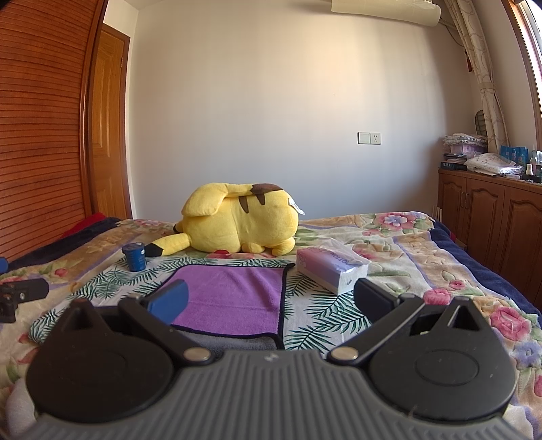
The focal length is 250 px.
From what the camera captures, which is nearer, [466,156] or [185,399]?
[185,399]

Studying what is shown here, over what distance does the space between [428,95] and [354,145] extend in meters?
0.762

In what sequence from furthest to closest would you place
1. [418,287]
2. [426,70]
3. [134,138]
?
1. [134,138]
2. [426,70]
3. [418,287]

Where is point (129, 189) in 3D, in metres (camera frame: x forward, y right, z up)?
(1.850, -1.197, 0.279)

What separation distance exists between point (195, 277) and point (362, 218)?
0.729m

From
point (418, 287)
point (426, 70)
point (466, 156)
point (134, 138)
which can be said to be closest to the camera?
point (418, 287)

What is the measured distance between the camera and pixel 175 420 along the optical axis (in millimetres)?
34

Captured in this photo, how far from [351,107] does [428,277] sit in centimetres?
140.1

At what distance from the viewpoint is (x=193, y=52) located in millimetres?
1568

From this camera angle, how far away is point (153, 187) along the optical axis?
1879mm

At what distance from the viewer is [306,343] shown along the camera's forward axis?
0.349m

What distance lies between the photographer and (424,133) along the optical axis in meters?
1.523

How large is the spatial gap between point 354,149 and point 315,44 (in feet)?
2.770

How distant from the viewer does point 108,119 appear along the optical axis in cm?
152.5

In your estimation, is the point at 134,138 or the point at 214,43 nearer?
the point at 214,43

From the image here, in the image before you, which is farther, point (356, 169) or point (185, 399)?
point (356, 169)

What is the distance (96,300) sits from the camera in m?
0.438

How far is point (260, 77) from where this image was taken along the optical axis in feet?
5.195

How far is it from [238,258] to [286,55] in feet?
5.071

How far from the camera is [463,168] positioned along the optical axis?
1.275 meters

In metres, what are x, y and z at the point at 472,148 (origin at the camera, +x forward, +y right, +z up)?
(1.229, 1.340, 0.495)

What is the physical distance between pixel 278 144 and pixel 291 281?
132.6 centimetres

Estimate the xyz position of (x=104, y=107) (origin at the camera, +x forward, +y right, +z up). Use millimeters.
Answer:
(1457, -1286, 886)
